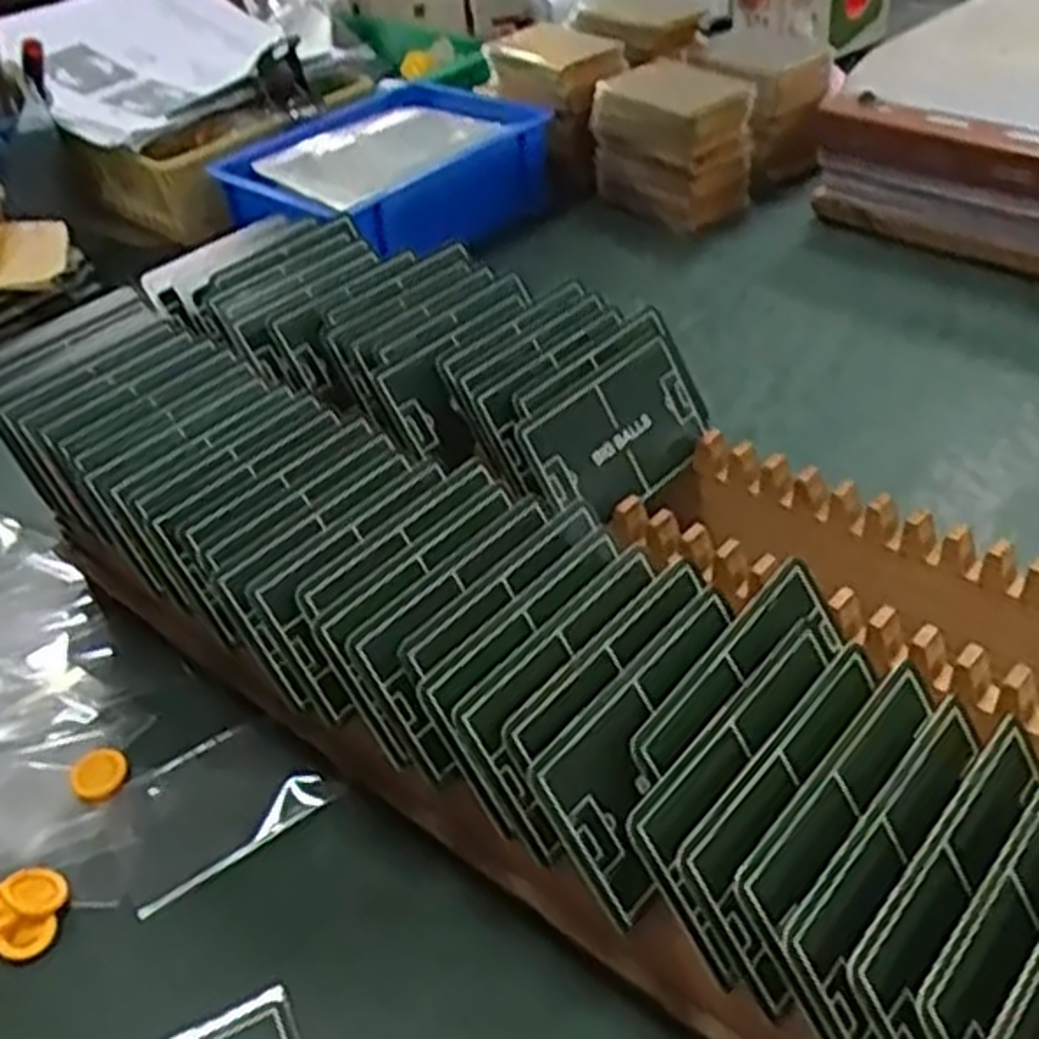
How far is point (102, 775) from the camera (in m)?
0.414
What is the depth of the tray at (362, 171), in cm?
76.2
